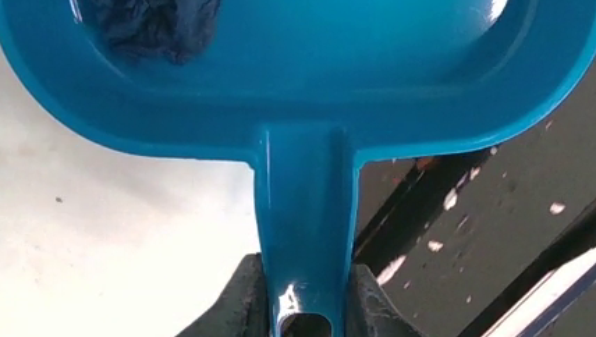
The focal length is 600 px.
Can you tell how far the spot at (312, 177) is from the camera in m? From the lens, the spot at (312, 177) is about 0.126 meters away.
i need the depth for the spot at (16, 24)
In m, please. Measured from the camera, the spot at (16, 24) is 0.114 meters away.
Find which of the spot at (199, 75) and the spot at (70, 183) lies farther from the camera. Out of the spot at (199, 75) and the spot at (70, 183), the one further from the camera is the spot at (70, 183).
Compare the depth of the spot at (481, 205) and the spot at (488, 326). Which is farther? In terms of distance to the camera, between the spot at (481, 205) and the spot at (488, 326) the larger belongs to the spot at (488, 326).
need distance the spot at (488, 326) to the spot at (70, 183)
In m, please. A straight line from the spot at (488, 326) to the spot at (70, 183) would be 0.148 meters long.
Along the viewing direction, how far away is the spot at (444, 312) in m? The picture puts the spot at (444, 312) at a depth of 0.205 meters.
